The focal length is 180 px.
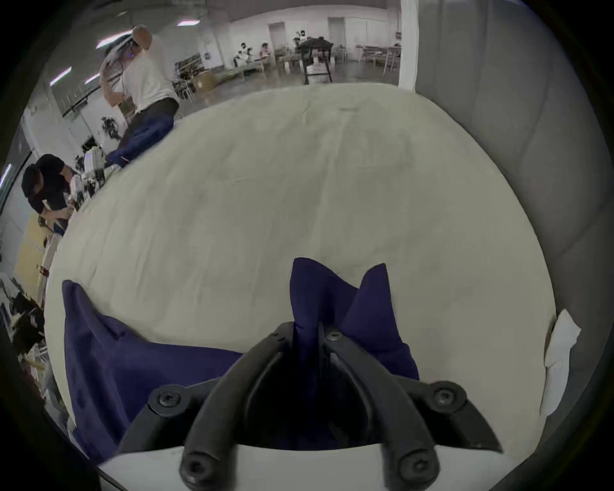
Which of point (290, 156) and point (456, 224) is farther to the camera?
point (290, 156)

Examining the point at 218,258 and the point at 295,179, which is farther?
the point at 295,179

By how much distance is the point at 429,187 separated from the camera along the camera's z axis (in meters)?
0.170

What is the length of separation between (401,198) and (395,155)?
3.27 inches

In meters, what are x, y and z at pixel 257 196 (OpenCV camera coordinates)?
(-0.053, -0.053, 0.186)

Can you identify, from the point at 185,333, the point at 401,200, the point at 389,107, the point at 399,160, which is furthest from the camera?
the point at 389,107

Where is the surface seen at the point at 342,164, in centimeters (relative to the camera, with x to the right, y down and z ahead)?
(4.2, -9.5, 19.7)

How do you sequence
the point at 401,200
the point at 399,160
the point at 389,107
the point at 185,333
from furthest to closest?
1. the point at 389,107
2. the point at 399,160
3. the point at 401,200
4. the point at 185,333

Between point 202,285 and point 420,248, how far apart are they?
192mm

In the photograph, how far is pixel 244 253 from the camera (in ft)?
0.504

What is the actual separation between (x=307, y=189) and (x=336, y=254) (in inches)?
3.13

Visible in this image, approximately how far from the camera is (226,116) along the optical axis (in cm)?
36.3

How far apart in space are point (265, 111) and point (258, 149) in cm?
18.5

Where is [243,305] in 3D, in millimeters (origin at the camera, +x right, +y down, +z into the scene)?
(-49, 46, 131)

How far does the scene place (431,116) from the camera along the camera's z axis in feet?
0.913

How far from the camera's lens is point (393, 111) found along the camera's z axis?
0.283m

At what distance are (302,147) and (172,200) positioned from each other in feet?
0.657

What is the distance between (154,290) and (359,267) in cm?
20.4

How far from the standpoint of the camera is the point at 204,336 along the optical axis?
0.393 feet

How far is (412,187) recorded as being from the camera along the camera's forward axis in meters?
0.171

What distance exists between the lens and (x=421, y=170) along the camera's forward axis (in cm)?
18.4

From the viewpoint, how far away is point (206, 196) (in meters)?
0.199

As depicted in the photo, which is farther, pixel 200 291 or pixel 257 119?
pixel 257 119
